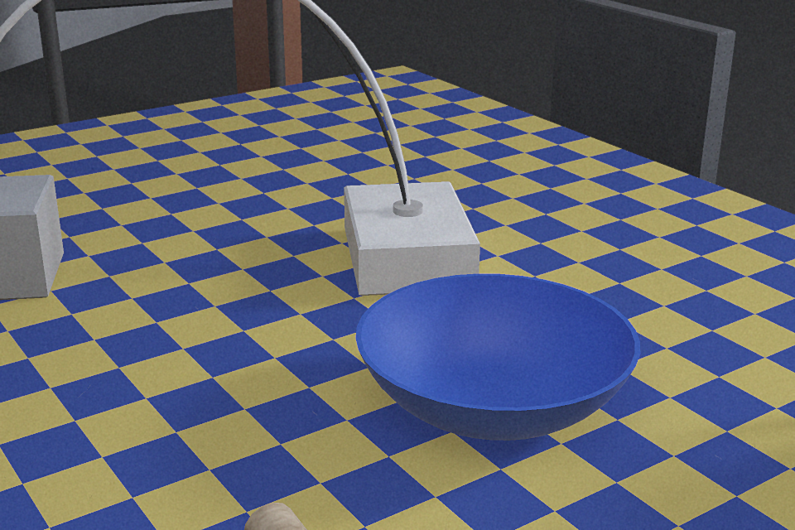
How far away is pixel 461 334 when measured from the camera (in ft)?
2.194

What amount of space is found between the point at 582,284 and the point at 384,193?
0.536ft

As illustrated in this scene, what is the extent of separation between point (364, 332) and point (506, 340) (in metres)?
0.099

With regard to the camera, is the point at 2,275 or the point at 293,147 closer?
the point at 2,275

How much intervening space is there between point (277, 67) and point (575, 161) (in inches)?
41.15

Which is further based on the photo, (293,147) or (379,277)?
(293,147)

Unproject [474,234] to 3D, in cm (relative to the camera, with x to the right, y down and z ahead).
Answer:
(5.2, -2.1, 75.1)

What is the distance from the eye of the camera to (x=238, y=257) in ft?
2.640

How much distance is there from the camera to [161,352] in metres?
0.678

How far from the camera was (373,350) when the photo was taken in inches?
24.33

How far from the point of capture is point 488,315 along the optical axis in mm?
674

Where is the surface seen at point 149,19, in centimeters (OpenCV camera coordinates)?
(-108.9, -107.8, 482.2)

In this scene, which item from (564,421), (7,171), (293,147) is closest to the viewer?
(564,421)

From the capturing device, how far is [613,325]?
631 millimetres

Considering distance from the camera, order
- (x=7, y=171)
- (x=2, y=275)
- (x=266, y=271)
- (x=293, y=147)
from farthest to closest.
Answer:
(x=293, y=147)
(x=7, y=171)
(x=266, y=271)
(x=2, y=275)

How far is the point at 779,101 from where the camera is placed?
3741 millimetres

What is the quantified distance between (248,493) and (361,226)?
261mm

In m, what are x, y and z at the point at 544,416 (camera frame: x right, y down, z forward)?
(0.073, 0.075, 0.544)

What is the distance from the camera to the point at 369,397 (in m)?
0.631

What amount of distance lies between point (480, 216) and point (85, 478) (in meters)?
0.418

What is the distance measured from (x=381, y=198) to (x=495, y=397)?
0.773 feet

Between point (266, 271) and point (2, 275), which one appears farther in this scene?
point (266, 271)

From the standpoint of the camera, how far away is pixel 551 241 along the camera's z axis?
2.738 ft
